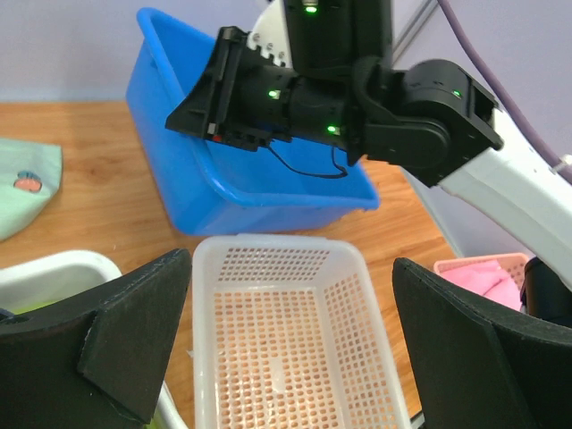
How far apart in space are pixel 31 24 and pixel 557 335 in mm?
675

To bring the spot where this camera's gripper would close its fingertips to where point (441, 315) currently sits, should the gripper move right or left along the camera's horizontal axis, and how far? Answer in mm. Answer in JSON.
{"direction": "right", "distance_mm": 44}

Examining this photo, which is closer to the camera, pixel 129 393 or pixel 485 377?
pixel 485 377

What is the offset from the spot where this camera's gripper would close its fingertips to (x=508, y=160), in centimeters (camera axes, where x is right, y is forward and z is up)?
(14.6, 8.2, 5.7)

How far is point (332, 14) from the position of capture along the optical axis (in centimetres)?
21.1

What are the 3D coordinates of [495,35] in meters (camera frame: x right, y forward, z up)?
(0.428, 0.723, 0.383)

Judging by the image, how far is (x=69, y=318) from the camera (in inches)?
2.94

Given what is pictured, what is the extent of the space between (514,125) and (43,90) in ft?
2.253

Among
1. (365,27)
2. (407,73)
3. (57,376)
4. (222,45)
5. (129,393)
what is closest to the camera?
(57,376)

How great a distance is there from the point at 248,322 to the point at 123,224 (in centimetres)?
24.3

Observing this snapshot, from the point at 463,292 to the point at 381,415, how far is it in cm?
44.4

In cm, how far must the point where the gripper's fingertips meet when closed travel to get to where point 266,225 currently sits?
35.9

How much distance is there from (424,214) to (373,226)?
0.574ft

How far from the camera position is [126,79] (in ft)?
2.096

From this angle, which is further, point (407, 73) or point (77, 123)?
point (77, 123)

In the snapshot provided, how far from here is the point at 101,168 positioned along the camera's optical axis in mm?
567

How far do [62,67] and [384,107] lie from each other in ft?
1.898

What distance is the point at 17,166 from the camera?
0.484 metres

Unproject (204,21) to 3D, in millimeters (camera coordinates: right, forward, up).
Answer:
(-154, 611, 346)

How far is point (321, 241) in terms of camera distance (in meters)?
0.539

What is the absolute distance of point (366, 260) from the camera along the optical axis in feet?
2.270

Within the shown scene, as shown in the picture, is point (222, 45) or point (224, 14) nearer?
point (222, 45)

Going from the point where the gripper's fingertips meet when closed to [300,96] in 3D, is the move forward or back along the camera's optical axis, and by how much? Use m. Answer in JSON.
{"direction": "forward", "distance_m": 0.117}

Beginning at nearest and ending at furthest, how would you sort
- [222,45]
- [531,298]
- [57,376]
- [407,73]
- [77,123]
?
[57,376] → [407,73] → [222,45] → [531,298] → [77,123]

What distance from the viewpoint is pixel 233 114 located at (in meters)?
0.305

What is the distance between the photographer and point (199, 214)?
404 millimetres

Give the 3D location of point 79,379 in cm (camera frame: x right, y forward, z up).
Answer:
(-4.5, 7.4, -3.5)
